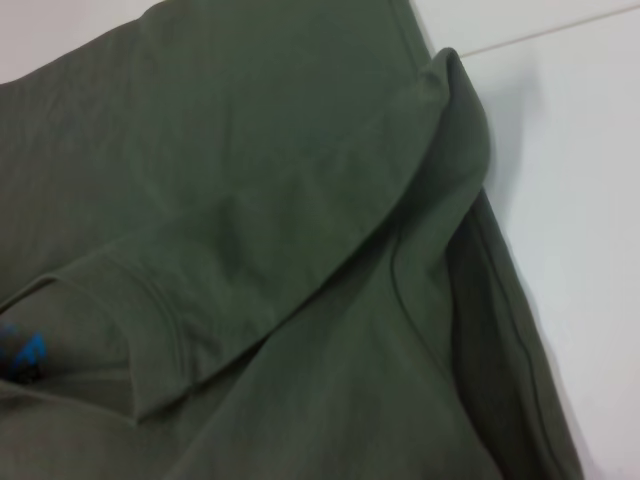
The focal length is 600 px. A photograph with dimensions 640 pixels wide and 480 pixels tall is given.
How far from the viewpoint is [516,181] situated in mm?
260

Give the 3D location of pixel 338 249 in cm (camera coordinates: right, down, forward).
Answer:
(0.6, 0.3, 27.3)

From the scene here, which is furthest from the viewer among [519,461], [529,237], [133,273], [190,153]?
[190,153]

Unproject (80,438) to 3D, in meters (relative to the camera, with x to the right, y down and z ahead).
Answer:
(-0.113, 0.091, 0.282)

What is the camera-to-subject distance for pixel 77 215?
368mm

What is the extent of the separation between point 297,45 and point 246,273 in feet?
0.505

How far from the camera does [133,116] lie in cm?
39.4

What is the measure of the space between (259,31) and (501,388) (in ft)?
0.883

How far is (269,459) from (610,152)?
0.184 metres

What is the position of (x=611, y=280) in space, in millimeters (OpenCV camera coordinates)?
(105, 14, 225)

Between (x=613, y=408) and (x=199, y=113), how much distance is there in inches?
10.78

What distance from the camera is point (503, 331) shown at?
0.230m

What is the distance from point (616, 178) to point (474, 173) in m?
0.055

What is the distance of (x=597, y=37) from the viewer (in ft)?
0.915

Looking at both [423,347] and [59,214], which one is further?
[59,214]

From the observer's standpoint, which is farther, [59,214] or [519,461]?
[59,214]

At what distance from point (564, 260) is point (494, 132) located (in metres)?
0.072

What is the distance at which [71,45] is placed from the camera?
0.473m

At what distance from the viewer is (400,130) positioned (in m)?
0.262

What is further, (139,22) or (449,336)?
(139,22)

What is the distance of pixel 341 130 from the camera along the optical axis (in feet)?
1.036

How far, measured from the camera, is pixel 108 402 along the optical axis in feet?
0.922

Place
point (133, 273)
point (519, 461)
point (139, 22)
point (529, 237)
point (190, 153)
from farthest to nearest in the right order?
point (139, 22)
point (190, 153)
point (133, 273)
point (529, 237)
point (519, 461)
